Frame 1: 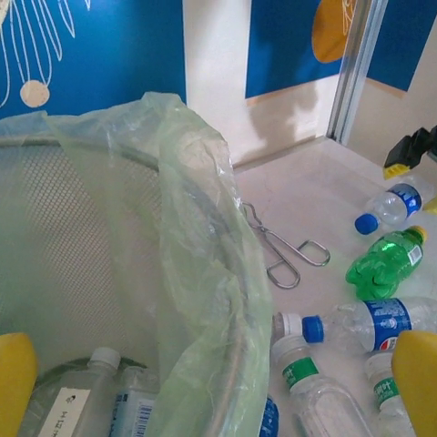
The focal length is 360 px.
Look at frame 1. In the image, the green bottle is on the right.
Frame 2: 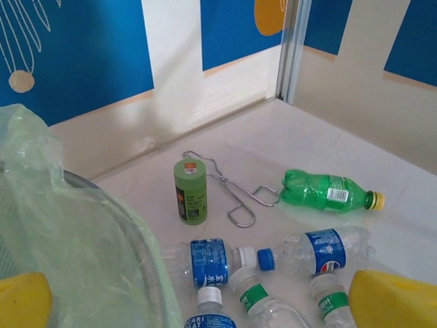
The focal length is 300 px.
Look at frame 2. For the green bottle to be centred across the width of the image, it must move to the left.
